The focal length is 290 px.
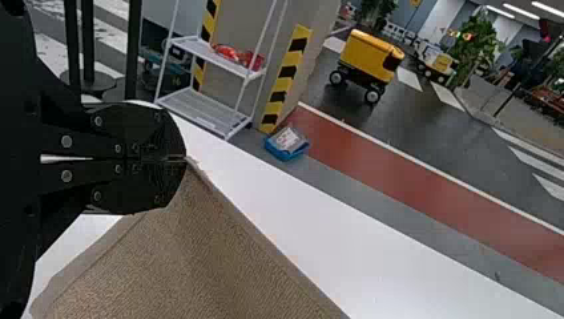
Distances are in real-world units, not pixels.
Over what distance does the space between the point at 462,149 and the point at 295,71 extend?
110.63 inches

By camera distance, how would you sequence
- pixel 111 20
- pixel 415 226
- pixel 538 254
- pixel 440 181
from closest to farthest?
1. pixel 415 226
2. pixel 538 254
3. pixel 440 181
4. pixel 111 20

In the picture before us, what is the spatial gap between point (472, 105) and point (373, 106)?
3.835 metres

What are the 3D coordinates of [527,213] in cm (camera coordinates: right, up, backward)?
(235.3, -52.9, -273.5)

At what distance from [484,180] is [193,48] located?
3140 mm

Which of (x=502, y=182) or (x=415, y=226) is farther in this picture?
(x=502, y=182)

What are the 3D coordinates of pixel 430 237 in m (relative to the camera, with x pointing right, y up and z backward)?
(0.966, -0.516, -1.867)

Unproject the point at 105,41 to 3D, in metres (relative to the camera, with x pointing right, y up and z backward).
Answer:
(-1.610, 1.065, -2.605)

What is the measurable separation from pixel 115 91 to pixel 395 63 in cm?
305.1

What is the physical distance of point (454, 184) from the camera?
8.821 ft

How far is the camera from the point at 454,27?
26.915 feet

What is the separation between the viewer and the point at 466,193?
2.617m

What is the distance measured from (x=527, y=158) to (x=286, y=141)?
4.462 m

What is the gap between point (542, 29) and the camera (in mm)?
4844

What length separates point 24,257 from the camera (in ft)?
0.320

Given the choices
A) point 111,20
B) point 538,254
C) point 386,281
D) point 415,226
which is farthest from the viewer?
point 111,20

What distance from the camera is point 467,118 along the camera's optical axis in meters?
5.286

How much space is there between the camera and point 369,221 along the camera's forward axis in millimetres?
426

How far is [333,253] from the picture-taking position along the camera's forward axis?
0.352 metres

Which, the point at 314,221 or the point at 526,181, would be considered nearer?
the point at 314,221

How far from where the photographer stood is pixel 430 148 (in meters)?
3.284

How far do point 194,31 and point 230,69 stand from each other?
585 mm

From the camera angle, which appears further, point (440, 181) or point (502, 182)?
point (502, 182)
